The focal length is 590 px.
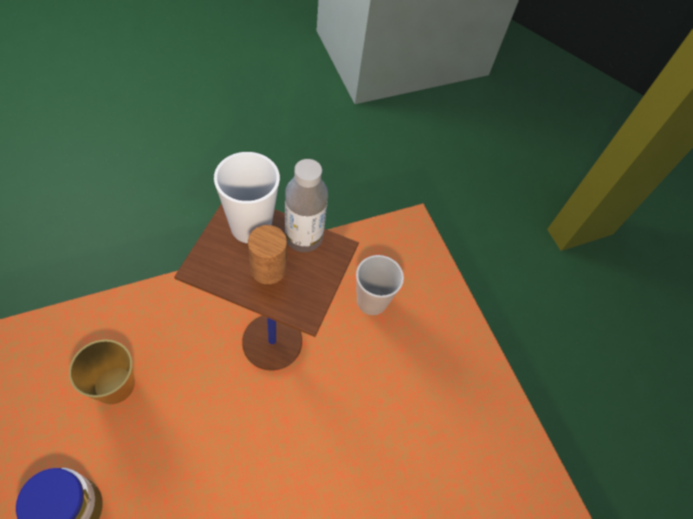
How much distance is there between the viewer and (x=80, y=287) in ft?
5.767

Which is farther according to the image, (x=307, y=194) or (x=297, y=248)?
(x=297, y=248)

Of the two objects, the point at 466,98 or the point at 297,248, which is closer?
the point at 297,248

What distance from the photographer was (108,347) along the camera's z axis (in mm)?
895

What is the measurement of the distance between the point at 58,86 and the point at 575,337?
6.567 feet

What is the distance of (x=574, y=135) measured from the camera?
2.273 m

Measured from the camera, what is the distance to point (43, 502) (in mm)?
750

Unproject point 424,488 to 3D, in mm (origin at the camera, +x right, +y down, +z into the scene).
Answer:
(119, 352, 899)

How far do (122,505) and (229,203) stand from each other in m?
0.494

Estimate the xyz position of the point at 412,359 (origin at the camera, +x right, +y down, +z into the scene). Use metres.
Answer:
(0.113, 0.171, 1.003)

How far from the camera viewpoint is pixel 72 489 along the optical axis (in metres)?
0.761

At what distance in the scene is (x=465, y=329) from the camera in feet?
3.415

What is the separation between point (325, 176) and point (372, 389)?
47.49 inches

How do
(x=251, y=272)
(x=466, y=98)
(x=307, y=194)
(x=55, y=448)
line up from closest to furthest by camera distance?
(x=307, y=194)
(x=251, y=272)
(x=55, y=448)
(x=466, y=98)

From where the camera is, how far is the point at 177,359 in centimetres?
96.3

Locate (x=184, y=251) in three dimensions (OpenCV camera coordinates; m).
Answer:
(-0.514, -0.026, 1.853)

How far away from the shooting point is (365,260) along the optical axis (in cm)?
98.0

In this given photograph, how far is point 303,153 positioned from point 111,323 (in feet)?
4.067

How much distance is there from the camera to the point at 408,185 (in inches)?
81.55

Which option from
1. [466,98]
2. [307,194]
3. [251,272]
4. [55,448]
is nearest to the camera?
[307,194]

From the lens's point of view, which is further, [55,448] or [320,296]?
[55,448]

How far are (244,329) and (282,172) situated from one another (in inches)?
44.44

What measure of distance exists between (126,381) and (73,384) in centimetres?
7.3
